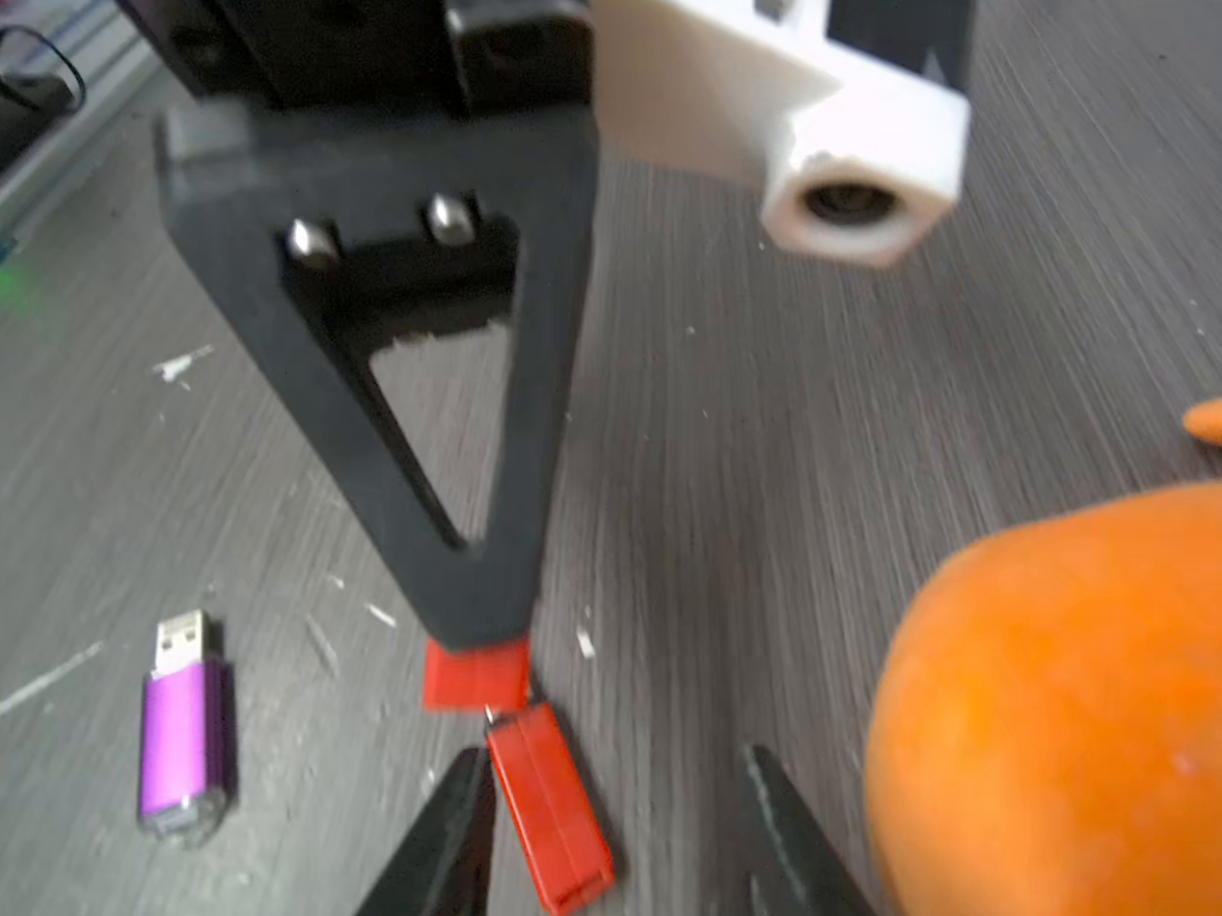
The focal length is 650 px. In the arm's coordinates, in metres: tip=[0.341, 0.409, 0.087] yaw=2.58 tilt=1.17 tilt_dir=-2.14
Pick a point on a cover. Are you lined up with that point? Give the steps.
Cover: pixel (475, 675)
Spot straight below the gripper: (624, 856)
Error right in the image ≈ -0.025 m
Error up in the image ≈ 0.014 m
Image right, in the arm's axes = (cos(yaw), sin(yaw)) = (cos(2.58), sin(2.58)) = (-0.846, 0.533)
Image up, in the arm's axes = (-sin(yaw), cos(yaw)) = (-0.533, -0.846)
Move = error right × image right + error up × image up = -0.025 × (-0.846, 0.533) + 0.014 × (-0.533, -0.846) = (0.014, -0.025) m
New position = tip + move = (0.341, 0.409) + (0.014, -0.025) = (0.355, 0.384) m
Distance to move = √(0.014² + (-0.025)²) = 0.029 m
Lined up (within 0.02 m)? 0.029 ≥ 0.02, so no
